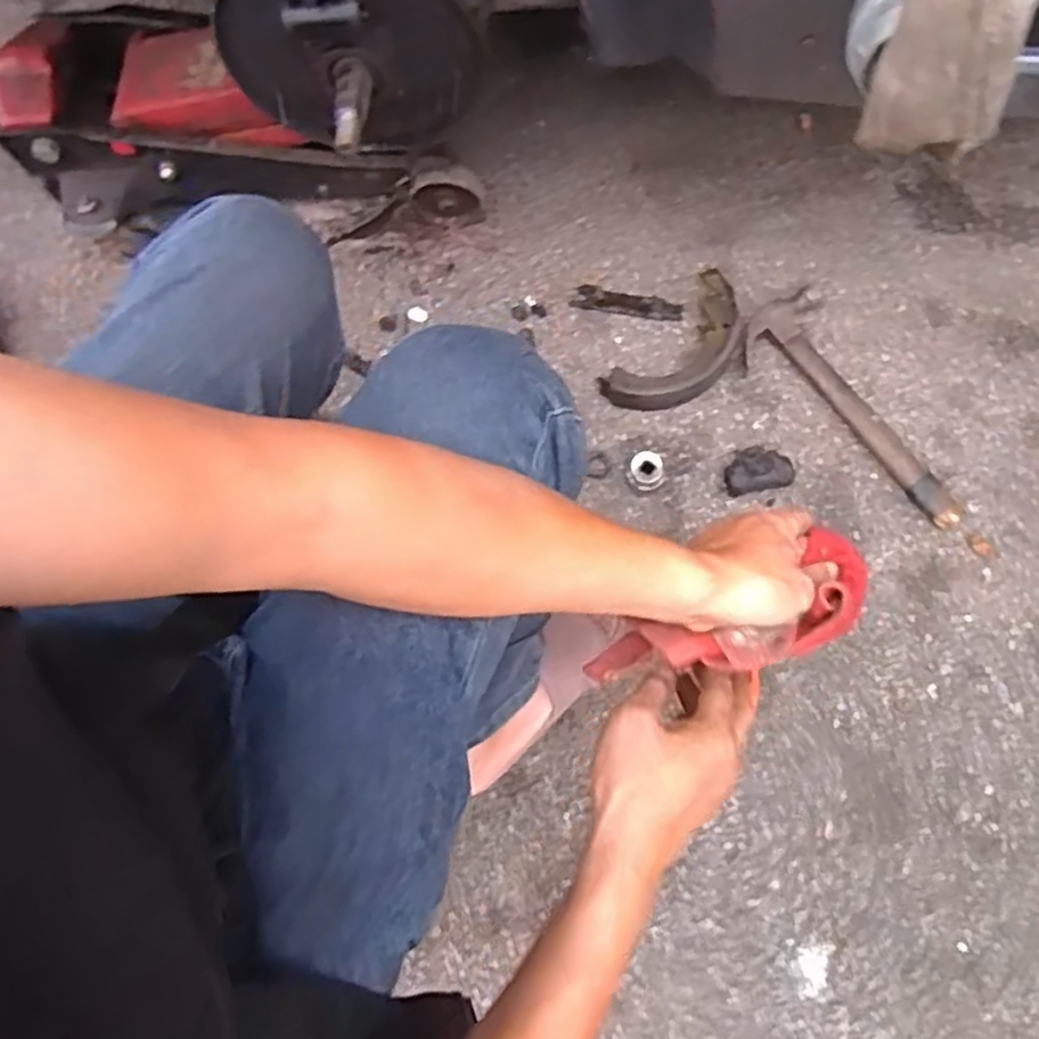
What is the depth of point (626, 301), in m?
0.929
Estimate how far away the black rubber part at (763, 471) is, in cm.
84.7
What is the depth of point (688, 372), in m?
0.862
